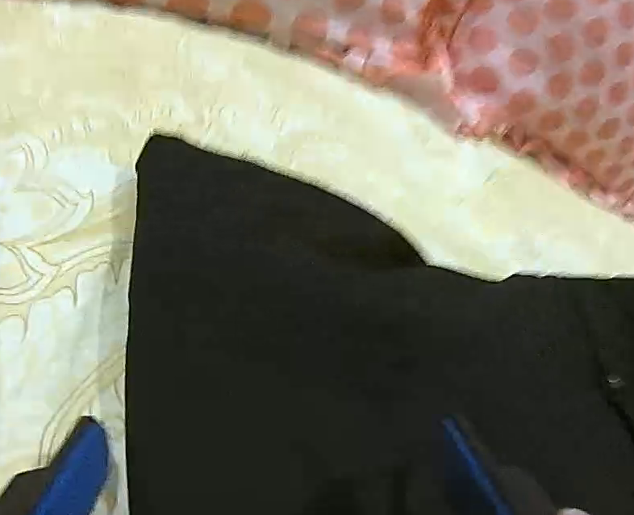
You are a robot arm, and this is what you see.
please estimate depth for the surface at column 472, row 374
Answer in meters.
Approximately 0.192 m.

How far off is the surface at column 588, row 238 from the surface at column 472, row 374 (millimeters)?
Approximately 316 mm.

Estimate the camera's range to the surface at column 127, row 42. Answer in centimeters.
Approximately 26.7 cm.

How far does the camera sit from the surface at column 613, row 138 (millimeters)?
Approximately 472 mm.

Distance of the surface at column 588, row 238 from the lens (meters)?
Approximately 0.429 m.

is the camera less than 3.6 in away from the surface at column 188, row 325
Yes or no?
No.

